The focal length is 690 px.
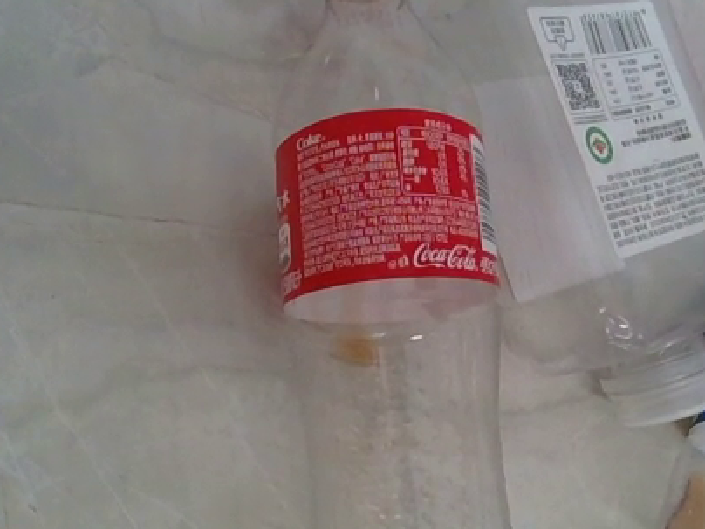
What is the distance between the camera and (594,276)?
20.5 cm

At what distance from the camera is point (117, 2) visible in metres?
0.23

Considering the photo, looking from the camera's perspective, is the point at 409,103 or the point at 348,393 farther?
the point at 348,393

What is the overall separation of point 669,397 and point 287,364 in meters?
0.12

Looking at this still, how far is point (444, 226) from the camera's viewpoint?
175 mm

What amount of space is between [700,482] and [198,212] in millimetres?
205

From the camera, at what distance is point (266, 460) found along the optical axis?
8.01 inches

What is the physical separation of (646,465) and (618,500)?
0.065 feet

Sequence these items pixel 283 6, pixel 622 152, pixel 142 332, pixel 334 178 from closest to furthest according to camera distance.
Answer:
pixel 334 178, pixel 142 332, pixel 622 152, pixel 283 6

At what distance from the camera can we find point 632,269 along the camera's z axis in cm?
20.9

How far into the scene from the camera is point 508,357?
0.806 ft

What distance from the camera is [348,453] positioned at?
0.699ft

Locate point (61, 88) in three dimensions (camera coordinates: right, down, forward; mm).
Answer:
(-86, -52, 212)

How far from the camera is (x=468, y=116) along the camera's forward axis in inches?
7.57

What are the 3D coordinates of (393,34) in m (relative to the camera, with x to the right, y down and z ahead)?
(0.012, -0.067, 0.205)

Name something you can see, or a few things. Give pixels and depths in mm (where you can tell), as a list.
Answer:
- cola bottle (388, 332)
- white-label bottle (606, 173): 214 mm

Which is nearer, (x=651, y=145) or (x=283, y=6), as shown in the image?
(x=651, y=145)

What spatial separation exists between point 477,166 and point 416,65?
33 millimetres
